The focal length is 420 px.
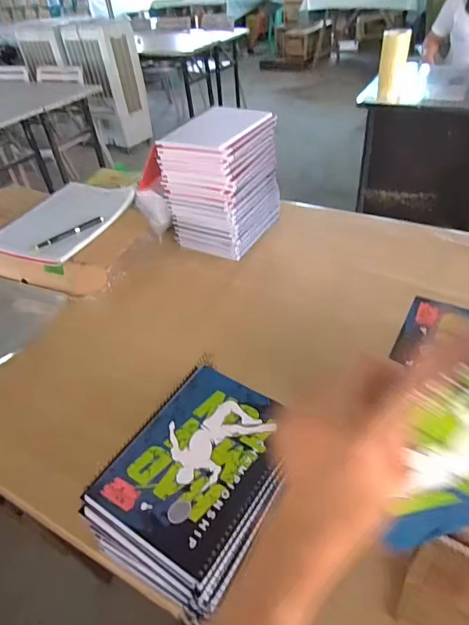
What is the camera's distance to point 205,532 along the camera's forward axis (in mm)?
397

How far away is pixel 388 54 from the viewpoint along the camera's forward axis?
7.107 feet

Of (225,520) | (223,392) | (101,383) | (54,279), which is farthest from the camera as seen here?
(54,279)

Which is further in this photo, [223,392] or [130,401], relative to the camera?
[130,401]

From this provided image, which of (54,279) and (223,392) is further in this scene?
(54,279)

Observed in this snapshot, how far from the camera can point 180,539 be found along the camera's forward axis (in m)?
0.39

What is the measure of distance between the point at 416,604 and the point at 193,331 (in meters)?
0.55

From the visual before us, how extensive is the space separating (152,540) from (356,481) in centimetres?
25.1

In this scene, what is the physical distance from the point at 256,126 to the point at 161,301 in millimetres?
407

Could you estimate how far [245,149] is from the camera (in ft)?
2.72

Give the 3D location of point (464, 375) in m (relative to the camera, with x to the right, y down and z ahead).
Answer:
(0.134, 0.036, 0.245)

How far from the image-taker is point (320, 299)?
856 mm

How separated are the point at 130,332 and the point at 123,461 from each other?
359 millimetres

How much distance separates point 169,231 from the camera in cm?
103.9

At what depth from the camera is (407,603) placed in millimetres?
414

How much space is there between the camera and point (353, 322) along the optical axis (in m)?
0.81

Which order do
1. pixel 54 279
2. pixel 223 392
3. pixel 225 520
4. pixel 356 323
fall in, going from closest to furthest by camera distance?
pixel 225 520 < pixel 223 392 < pixel 356 323 < pixel 54 279

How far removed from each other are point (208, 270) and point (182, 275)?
0.193 feet

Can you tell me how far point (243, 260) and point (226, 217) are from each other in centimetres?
11.0

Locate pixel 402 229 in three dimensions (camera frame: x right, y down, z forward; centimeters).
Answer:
(35.4, -17.6, 88.8)

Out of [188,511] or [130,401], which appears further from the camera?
[130,401]

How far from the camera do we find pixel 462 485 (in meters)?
0.29

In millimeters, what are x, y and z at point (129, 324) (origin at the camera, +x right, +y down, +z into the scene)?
(-201, 23, 804)
